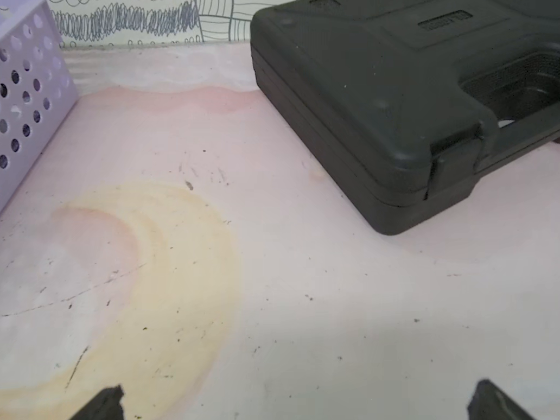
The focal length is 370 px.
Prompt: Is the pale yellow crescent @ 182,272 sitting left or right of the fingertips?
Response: left

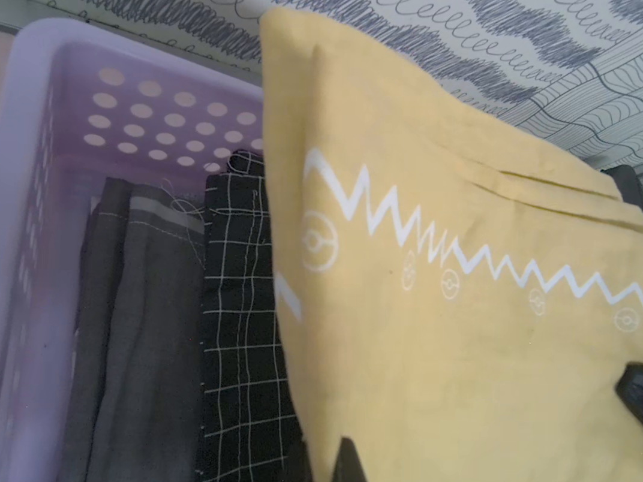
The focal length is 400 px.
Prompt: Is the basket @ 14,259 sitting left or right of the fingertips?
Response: left

